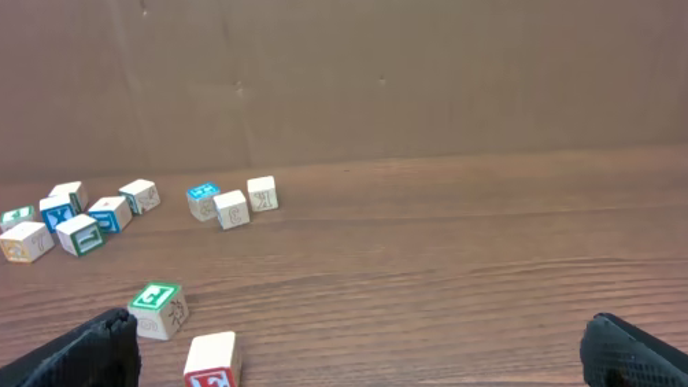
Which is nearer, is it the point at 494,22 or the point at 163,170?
the point at 494,22

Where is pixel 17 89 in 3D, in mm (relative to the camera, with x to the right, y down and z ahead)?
(-443, -141, 620)

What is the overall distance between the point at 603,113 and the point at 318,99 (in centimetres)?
38.9

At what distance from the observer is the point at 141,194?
543 mm

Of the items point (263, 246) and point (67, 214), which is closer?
point (263, 246)

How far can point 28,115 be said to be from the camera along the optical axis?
636 millimetres

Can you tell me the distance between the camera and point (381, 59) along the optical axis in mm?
566

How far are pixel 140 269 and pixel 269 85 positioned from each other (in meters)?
0.278

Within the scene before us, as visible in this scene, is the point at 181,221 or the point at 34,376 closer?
the point at 34,376

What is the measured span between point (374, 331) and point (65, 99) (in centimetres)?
54.1

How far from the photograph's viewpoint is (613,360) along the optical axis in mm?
83

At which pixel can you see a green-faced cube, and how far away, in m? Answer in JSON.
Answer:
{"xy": [156, 309], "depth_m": 0.349}

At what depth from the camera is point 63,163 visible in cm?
66.9

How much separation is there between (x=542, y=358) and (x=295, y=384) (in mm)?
173

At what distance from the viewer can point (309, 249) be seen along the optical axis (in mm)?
454

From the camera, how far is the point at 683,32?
0.525m

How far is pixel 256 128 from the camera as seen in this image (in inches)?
24.45

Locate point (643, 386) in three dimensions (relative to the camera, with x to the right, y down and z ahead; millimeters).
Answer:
(51, 33, 74)

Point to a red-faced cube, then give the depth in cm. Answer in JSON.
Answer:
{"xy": [211, 364], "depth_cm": 29.8}
